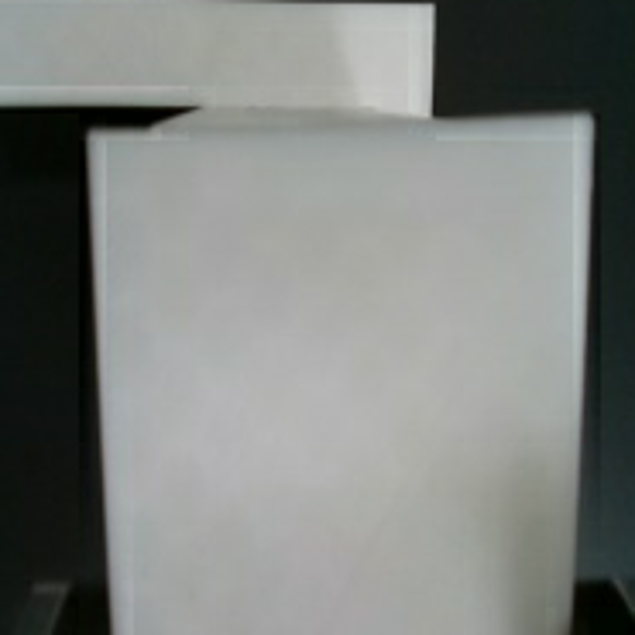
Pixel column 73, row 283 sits 225 millimetres from the camera.
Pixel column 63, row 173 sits 218 millimetres from the camera.
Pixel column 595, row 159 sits 242 millimetres from the camera.
